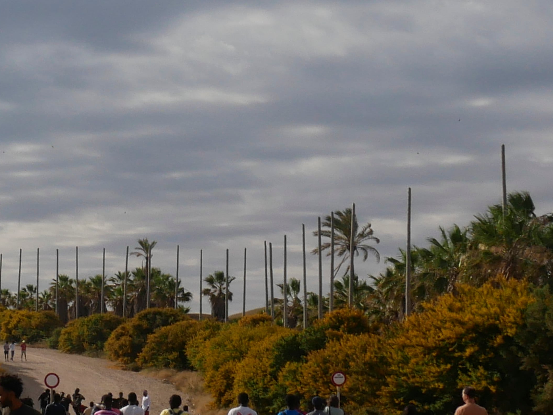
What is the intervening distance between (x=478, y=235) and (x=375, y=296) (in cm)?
1997

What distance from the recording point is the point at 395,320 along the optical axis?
51.1m

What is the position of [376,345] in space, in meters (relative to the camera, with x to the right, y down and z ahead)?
(3.54, 4.94, 37.14)

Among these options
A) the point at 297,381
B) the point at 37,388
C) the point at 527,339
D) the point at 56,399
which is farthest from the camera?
the point at 37,388

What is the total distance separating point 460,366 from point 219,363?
1134 inches

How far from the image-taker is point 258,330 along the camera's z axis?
59000 millimetres

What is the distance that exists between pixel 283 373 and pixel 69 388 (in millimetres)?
24186

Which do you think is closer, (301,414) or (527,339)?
(301,414)

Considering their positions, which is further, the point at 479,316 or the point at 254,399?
the point at 254,399

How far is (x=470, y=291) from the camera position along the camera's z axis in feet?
112

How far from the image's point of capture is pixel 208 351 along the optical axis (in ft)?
212

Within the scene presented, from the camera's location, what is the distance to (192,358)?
73.7 meters

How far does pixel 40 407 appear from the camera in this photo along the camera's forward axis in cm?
4195

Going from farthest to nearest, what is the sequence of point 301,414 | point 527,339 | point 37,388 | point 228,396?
point 37,388, point 228,396, point 527,339, point 301,414

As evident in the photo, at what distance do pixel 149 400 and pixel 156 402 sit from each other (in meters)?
24.5

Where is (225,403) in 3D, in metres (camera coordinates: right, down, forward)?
(-2.71, 10.49, 55.16)

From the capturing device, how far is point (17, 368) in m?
76.3

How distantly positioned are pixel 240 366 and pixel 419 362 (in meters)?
20.0

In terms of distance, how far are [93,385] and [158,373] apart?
31.8 ft

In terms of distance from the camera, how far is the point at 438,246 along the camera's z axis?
142 feet

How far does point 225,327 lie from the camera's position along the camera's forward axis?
6806cm

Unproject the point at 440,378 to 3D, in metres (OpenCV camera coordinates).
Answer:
(5.08, 5.34, 32.55)

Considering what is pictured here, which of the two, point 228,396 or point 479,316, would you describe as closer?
point 479,316
